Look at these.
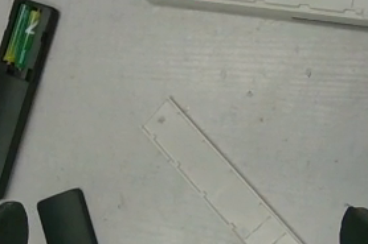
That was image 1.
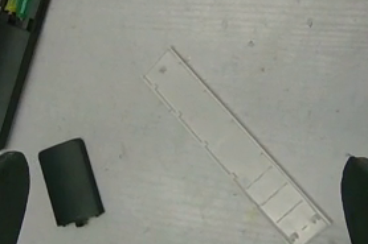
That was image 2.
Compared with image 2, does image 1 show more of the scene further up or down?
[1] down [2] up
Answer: 2
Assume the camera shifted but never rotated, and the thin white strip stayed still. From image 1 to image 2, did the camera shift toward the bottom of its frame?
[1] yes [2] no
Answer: 1
